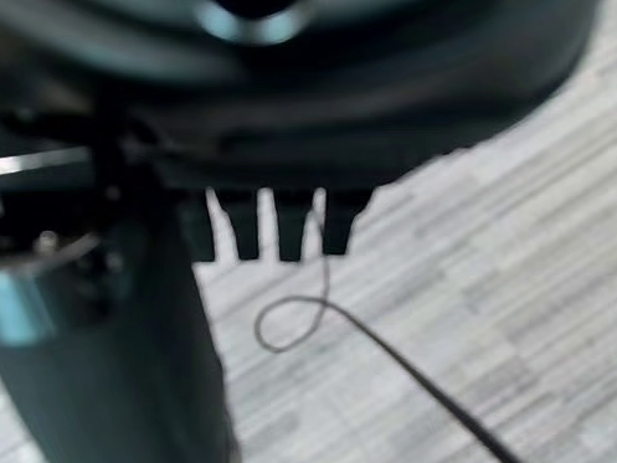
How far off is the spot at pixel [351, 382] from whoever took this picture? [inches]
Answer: It's 24.2 in away.
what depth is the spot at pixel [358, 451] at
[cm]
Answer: Roughly 57.5 cm from the viewpoint.
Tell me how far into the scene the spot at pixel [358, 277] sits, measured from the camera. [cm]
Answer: I'd say 68.5 cm.
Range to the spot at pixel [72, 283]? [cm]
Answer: Around 5.1 cm.
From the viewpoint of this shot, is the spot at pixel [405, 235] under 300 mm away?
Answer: No.
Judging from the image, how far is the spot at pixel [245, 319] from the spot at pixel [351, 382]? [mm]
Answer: Approximately 223 mm.
